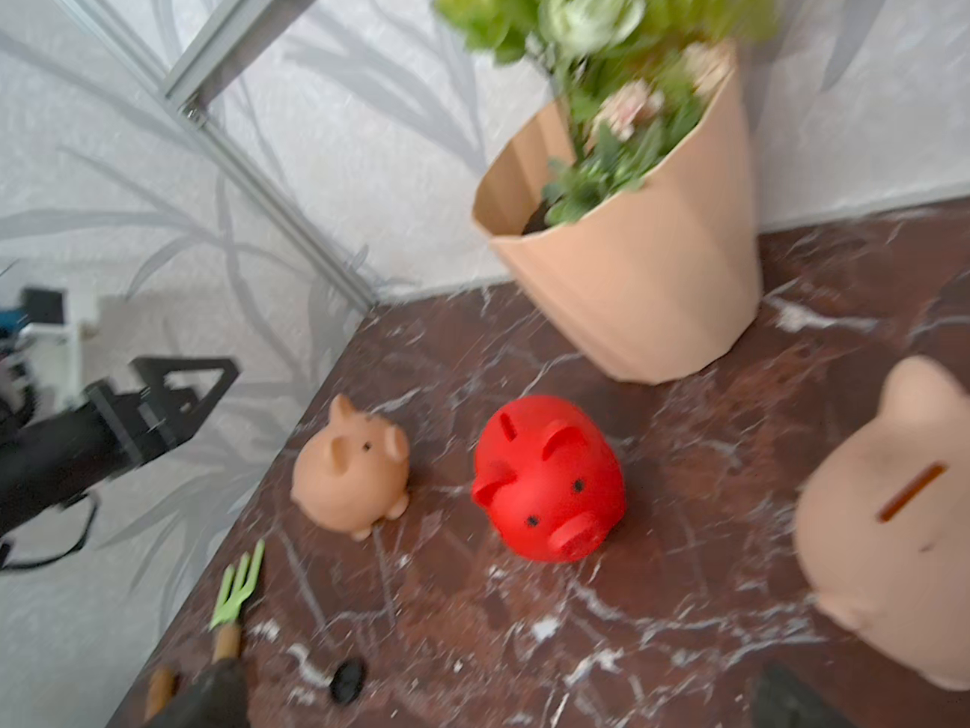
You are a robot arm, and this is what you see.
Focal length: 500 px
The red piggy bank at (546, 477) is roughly 3.7 inches across.
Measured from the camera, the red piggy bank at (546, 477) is 12.8 inches away.
